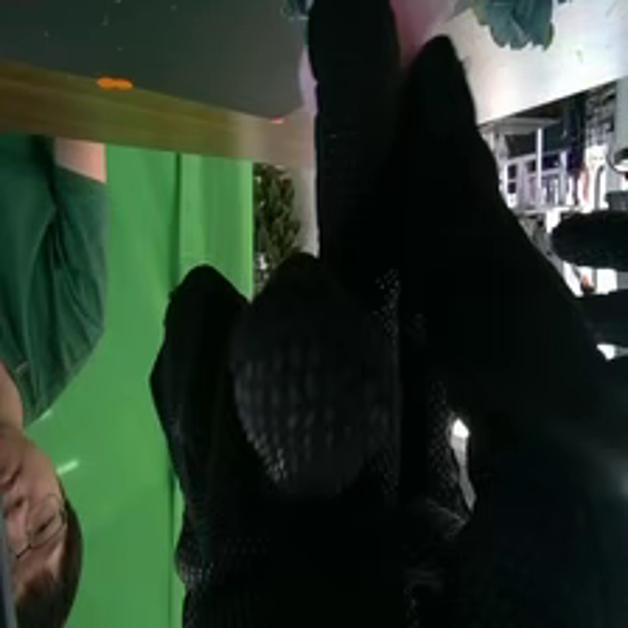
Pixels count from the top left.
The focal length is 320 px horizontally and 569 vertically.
Looking at this photo, what's the depth of point x=71, y=242? (Unit: mm) No need to be exact. Write numbers in words.
=> five hundred ninety-five millimetres
